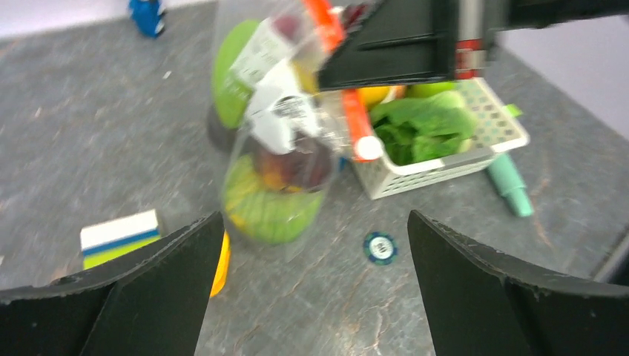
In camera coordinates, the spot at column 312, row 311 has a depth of 0.323 m.
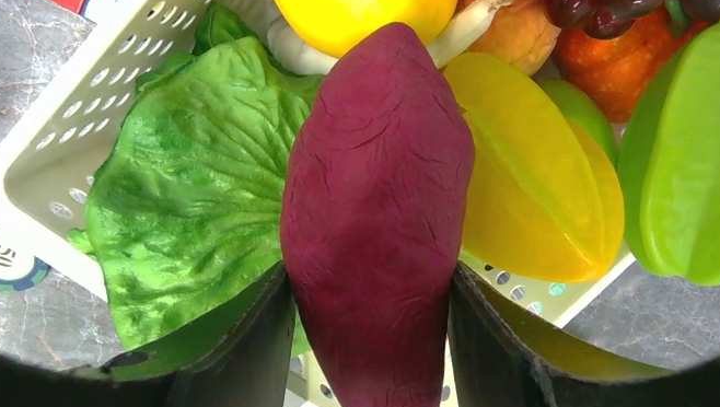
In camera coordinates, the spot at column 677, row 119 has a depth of 0.164 m.
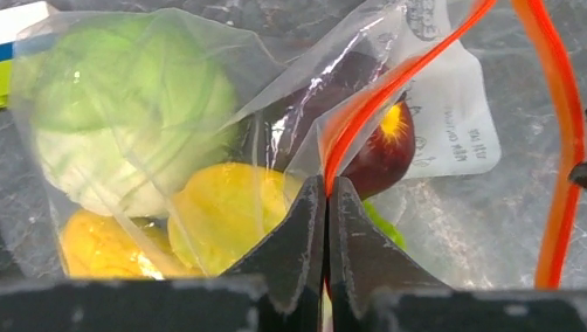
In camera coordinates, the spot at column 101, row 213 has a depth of 0.234 m.
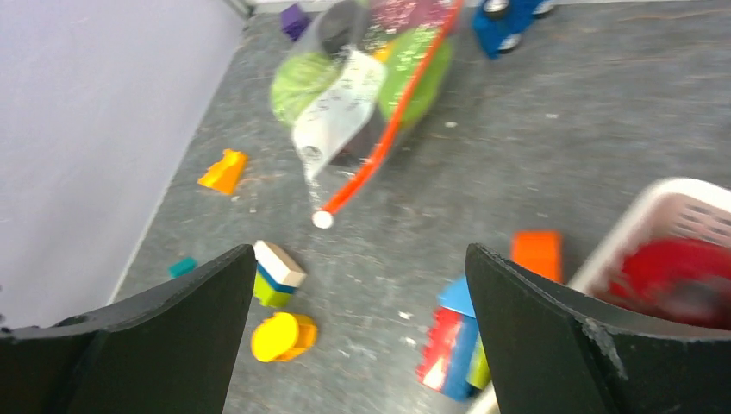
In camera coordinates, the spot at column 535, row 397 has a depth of 0.089 m.
